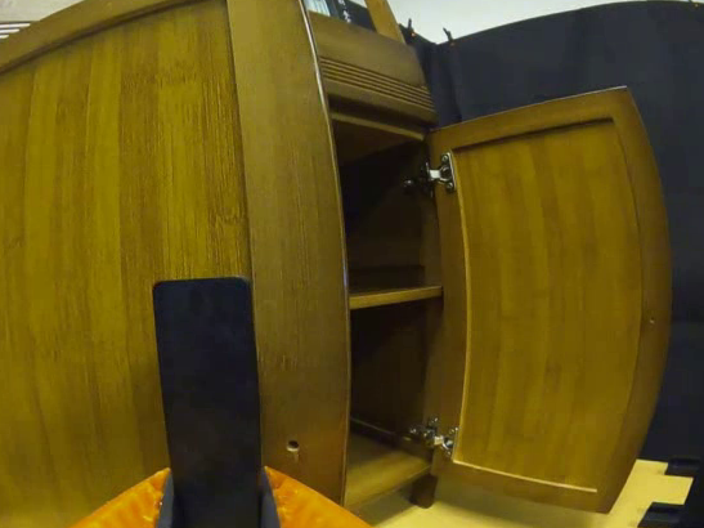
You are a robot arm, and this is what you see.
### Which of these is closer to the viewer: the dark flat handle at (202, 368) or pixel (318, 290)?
The dark flat handle at (202, 368).

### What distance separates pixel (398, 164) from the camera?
About 0.531 m.

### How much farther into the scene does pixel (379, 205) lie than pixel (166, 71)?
About 0.439 m.

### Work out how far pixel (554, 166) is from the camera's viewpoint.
About 0.392 m.

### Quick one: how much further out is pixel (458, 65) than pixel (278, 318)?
About 1.155 m.

